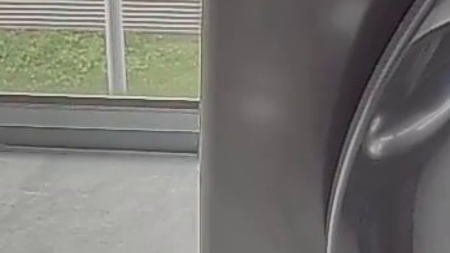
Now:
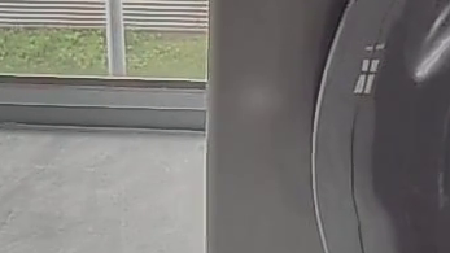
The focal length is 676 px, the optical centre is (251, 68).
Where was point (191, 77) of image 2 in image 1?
[189, 92]
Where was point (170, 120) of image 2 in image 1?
[167, 142]
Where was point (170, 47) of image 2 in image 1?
[172, 49]
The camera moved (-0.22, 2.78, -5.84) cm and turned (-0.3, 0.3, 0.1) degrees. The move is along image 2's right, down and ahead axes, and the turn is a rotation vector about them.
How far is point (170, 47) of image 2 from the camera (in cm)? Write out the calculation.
In image 1: (172, 49)
Lens distortion: small
Corrected for the turn = (172, 49) rotated by (0.3, -0.3, -0.1) degrees = (168, 46)
Shift in x = 168 - 170 = -2 px, too small to triangulate
Depth by eye ~ 119.6 cm
